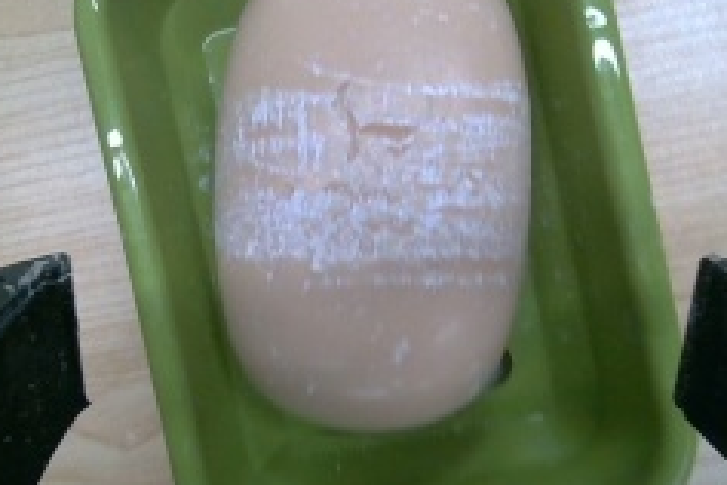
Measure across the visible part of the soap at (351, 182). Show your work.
Real size ≈ 5.5 cm
Edge pixels: (216, 182), (529, 182)
Size in pixels = 529 - 216 = 313 px
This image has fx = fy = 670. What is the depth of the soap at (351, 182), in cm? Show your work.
Depth = focal length · real size / size in pixels = 670 · 5.5 / 313 = 11.8 cm
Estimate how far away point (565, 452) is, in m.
0.133
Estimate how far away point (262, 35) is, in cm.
11.8
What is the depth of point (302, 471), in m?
0.143
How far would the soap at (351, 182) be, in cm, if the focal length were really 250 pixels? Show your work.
Depth = focal length · real size / size in pixels = 250 · 5.5 / 313 = 4.4 cm
